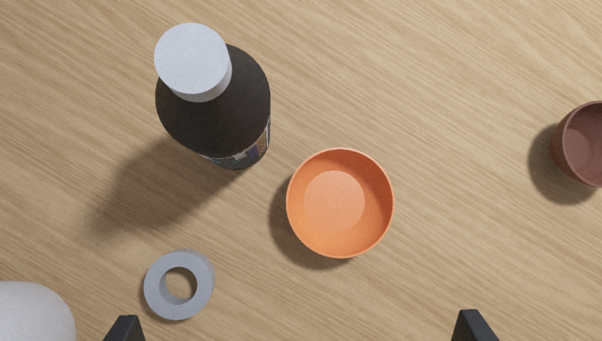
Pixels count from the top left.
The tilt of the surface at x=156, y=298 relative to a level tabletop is 0°.
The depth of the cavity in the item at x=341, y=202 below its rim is 31 millimetres.
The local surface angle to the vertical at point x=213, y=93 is 3°.
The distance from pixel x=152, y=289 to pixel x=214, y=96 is 213 millimetres.
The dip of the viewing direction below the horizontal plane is 83°.
